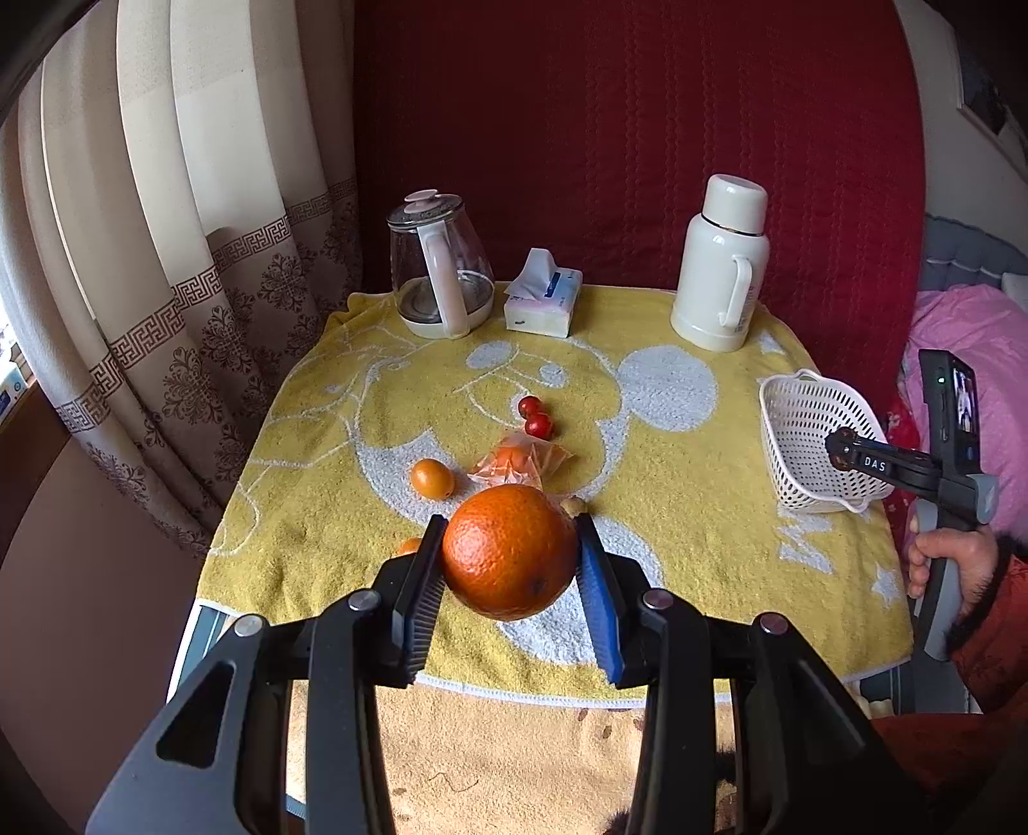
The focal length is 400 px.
If a box is put right beside the white thermos at (x=723, y=257) on its right-hand side in the picture, is it horizontally closer to the loose small orange at (x=432, y=477) than the white thermos at (x=723, y=257) is? -> no
If the image is given a quarter turn clockwise, would the tissue pack at (x=543, y=302) end up below or above the white thermos at (x=723, y=257)? -> above
To get the yellow towel at (x=675, y=450) out of the picture by the longest sideways route, do I slide it left or right? -> left
Which vertical edge of the picture, right or left, is furthest from the yellow towel at (x=675, y=450)? -> left
Would making a life-size cutout of the white thermos at (x=723, y=257) as large as the loose small orange at (x=432, y=477) really is require scaling it down? -> yes
Suppose the loose small orange at (x=432, y=477) exactly fills one box and the tissue pack at (x=543, y=302) exactly fills another. Which box holds the tissue pack at (x=543, y=302), the smaller box or the bigger box? -> the bigger box
